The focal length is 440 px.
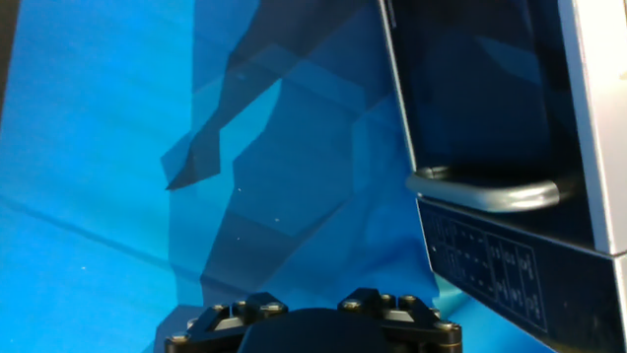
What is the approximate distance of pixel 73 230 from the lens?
16.38 inches

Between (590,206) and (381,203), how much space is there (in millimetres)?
257

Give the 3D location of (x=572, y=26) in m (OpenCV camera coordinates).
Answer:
(0.116, -0.067, 0.199)

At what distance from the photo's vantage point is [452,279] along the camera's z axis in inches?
15.90

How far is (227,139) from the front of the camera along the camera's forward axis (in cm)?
43.4

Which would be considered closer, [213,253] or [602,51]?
[602,51]

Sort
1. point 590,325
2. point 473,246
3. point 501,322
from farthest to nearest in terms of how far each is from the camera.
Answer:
point 501,322 > point 473,246 > point 590,325

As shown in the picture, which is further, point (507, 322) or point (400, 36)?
point (507, 322)

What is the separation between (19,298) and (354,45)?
39.8 centimetres

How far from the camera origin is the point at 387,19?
0.412 metres

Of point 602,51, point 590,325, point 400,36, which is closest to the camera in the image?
point 602,51

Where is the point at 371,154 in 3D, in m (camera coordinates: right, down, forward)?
(0.060, -0.023, 0.459)

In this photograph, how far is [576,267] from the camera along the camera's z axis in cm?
23.6

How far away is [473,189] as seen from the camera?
0.900 ft

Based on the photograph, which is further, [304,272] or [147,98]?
[304,272]

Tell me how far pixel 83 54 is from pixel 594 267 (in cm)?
42.5

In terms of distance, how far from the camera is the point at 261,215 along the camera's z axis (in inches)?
17.53

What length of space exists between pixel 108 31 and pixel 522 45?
1.141 ft

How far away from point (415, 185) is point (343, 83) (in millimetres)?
142

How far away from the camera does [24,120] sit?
15.85 inches

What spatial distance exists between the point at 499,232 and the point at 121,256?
33.4 centimetres

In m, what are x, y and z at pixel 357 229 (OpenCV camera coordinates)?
(0.046, 0.055, 0.463)

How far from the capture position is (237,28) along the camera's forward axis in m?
0.428
